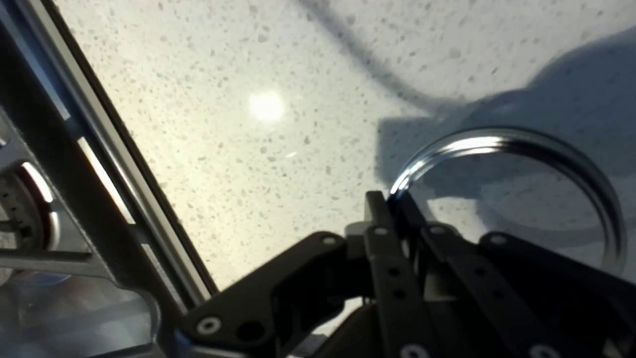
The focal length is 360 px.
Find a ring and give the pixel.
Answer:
(496,139)

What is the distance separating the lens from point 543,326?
0.250 feet

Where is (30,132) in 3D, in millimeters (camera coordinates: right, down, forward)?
(-135, -22, 169)

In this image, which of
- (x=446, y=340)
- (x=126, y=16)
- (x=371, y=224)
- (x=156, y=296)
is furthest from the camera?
(x=156, y=296)

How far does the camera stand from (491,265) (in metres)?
0.102

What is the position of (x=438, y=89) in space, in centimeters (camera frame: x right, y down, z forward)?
(5.7, -4.4, 17.5)

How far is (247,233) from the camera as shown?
0.219 m

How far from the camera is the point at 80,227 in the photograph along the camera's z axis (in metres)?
0.181

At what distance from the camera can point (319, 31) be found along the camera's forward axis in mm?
173

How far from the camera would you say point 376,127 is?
0.186 meters

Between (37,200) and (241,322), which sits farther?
(37,200)

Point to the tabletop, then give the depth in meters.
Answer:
(223,124), 0.196 meters

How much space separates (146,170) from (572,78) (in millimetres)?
224

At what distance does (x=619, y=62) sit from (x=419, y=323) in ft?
0.529

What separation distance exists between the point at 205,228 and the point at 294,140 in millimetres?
81

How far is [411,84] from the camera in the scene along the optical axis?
0.176m

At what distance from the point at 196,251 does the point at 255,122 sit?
94mm

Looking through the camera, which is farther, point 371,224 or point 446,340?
point 371,224

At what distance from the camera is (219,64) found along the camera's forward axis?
0.606 ft
